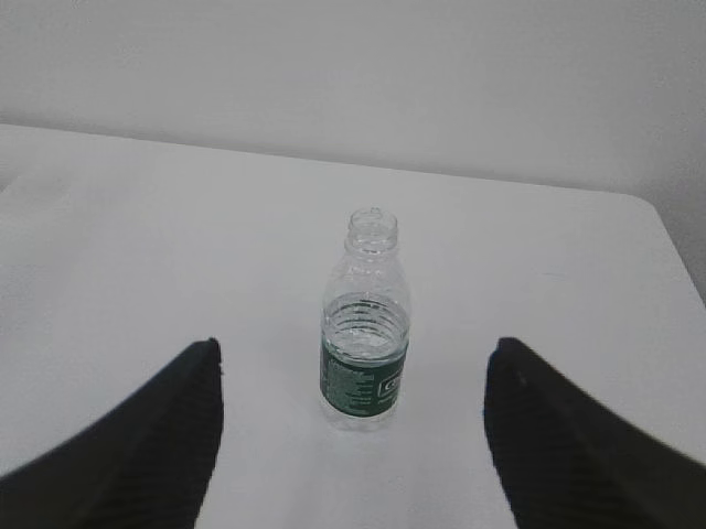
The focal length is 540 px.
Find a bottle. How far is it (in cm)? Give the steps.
Position in the image: (366, 337)
Endpoints: (324, 312), (410, 314)
Apparent span = √((410 - 324)² + (314 - 312)²) = 86 px
Real span ≈ 5.8 cm
Depth = focal length · real span / apparent span = 540 · 5.8 / 86 = 36.4 cm
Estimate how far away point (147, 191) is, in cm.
64.0
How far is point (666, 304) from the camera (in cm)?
54.4
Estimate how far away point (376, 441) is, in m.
0.411
